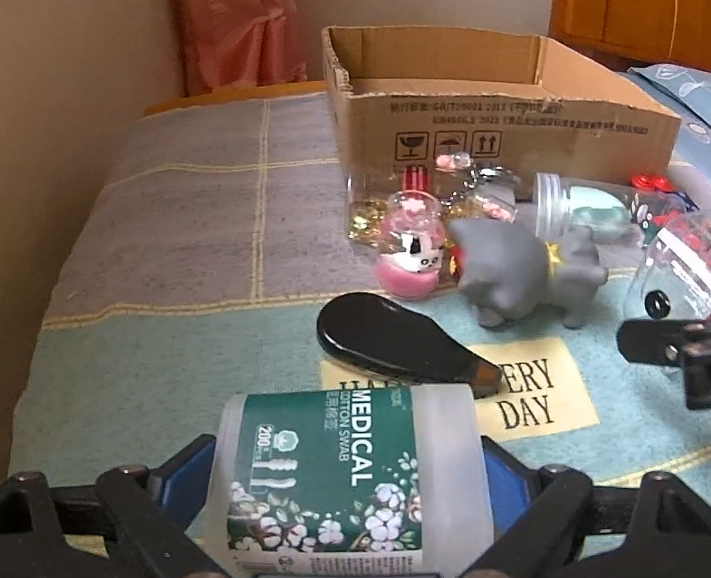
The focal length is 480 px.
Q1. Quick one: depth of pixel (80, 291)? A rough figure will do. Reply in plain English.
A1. In camera coordinates, pixel (80, 291) has a depth of 10 in.

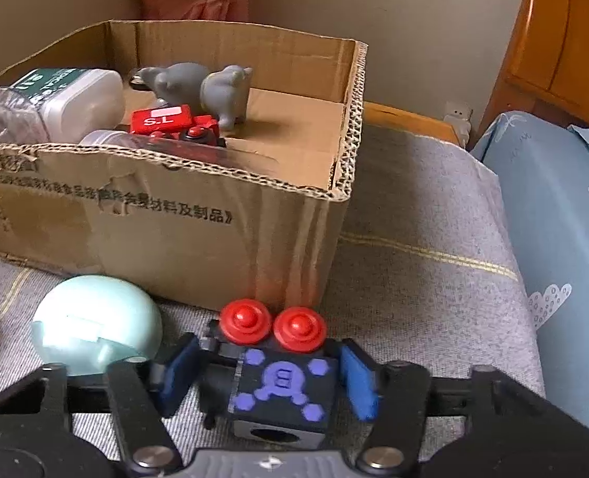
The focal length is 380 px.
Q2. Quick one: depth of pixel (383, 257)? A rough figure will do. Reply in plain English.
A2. In camera coordinates, pixel (383, 257) has a depth of 9 in.

